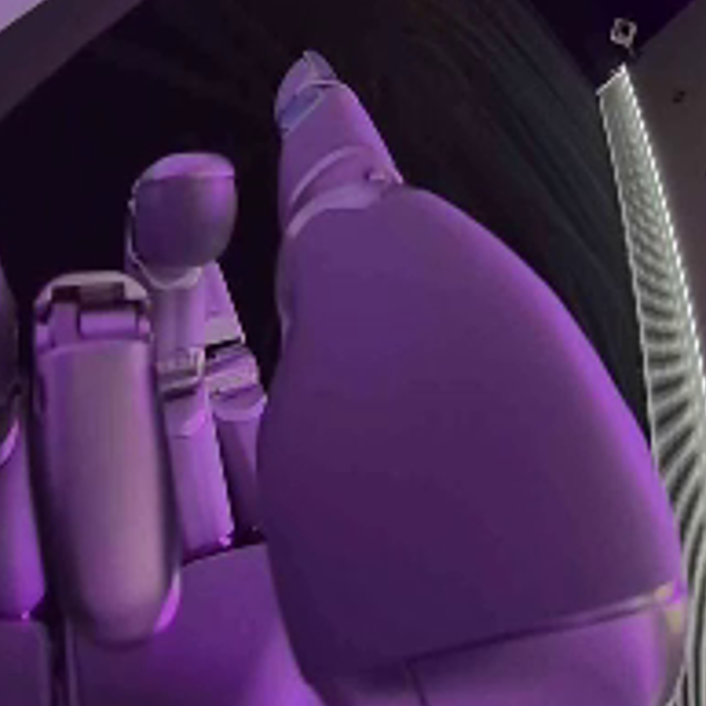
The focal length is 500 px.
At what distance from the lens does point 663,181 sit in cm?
196.7

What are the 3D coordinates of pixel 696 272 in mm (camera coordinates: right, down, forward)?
(1331, -200, 1642)

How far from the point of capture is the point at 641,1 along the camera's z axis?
2229 millimetres

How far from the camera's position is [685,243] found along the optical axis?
174.2 cm

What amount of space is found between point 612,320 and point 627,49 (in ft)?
5.200

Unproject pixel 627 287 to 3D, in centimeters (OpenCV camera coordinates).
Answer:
(114.5, -18.6, 188.1)

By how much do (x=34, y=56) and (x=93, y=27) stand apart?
7.2 cm

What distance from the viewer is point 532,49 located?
210.8 cm

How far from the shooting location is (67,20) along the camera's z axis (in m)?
0.279

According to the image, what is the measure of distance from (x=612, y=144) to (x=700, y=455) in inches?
61.39

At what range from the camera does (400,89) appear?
4.175 ft

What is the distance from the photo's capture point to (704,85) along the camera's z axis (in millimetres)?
1935

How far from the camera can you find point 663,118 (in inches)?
82.91

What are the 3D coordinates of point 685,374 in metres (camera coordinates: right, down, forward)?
(1.154, 0.098, 1.512)

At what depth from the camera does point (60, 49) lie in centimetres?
29.8
